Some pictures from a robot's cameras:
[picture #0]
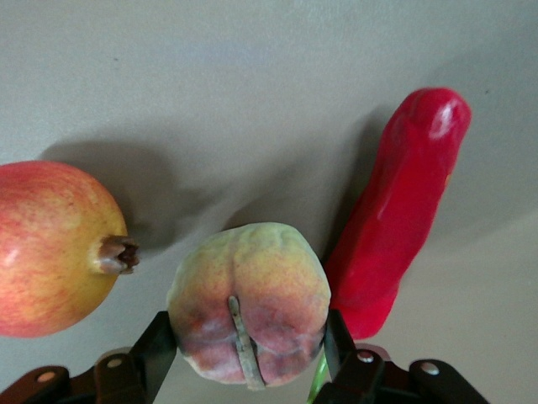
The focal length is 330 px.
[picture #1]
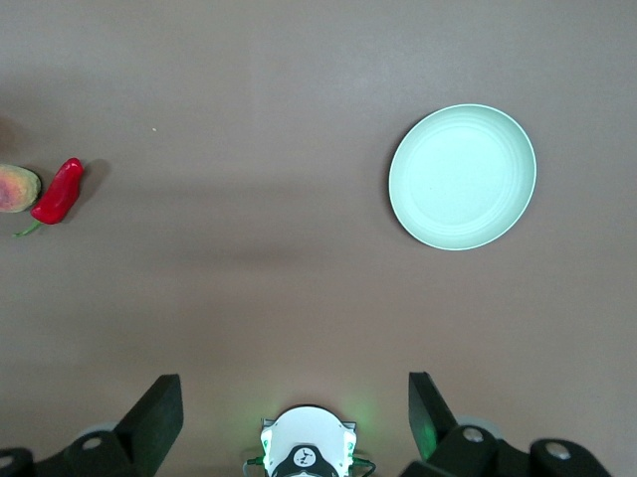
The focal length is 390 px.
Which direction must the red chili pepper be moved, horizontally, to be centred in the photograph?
Right.
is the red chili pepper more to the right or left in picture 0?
Right.
